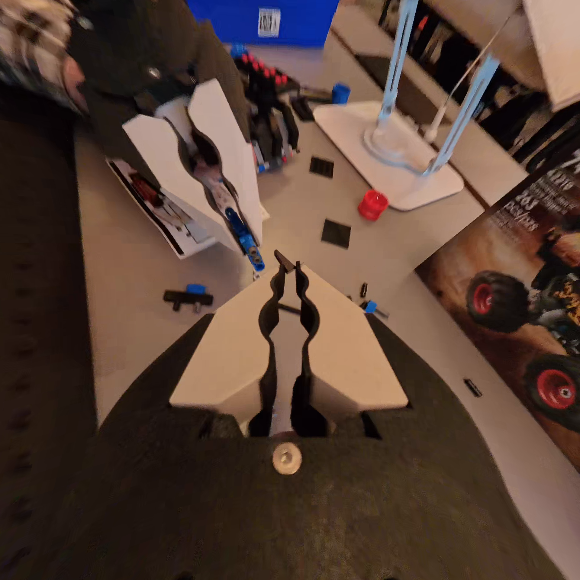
Operator: Determine whether the booklet at column 163, row 207 or point column 578, row 278 is closer to the camera.
Robot: point column 578, row 278
Operator: So how far away from us is the part-built model at column 273, row 125 in this picture?
Robot: 25.0 cm
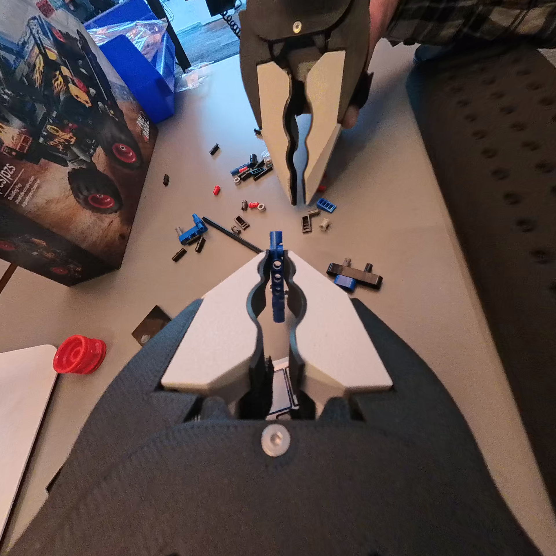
Operator: Determine whether the red wheel hub at column 79, row 355 or the blue bin at column 139, row 73 is closer to the camera.
Robot: the red wheel hub
Operator: So how far away from us is the grey table at column 391, row 211 in this picture?
Robot: 19.1 cm
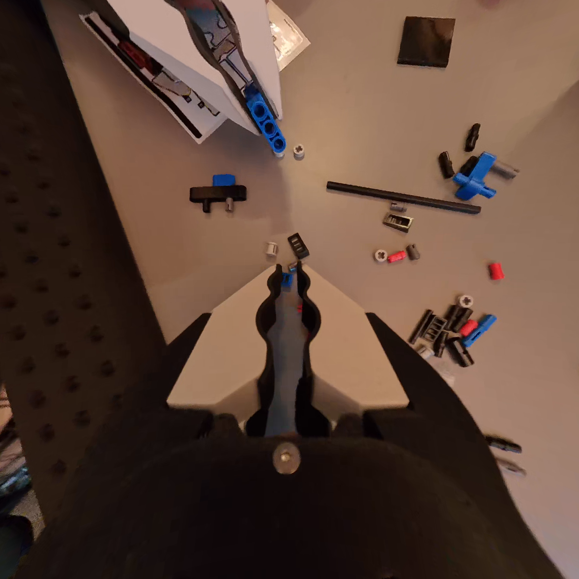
Operator: Determine whether point column 533, row 249 or point column 372, row 367 is closer to the camera.
Robot: point column 372, row 367
Operator: So how far away from us is point column 383, row 241 in this picture?
Robot: 15.6 cm
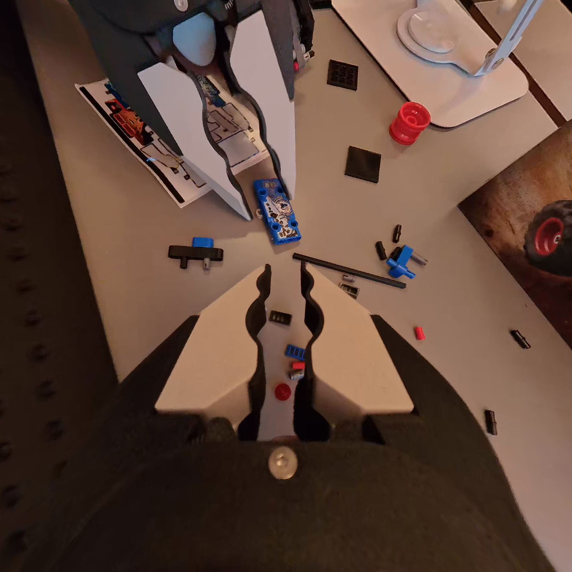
Operator: Determine whether point column 396, row 370 or point column 32, row 12 is closer to the camera.
Robot: point column 396, row 370
Operator: So how far away from us is point column 88, row 207 in this picture?
Robot: 18.8 cm
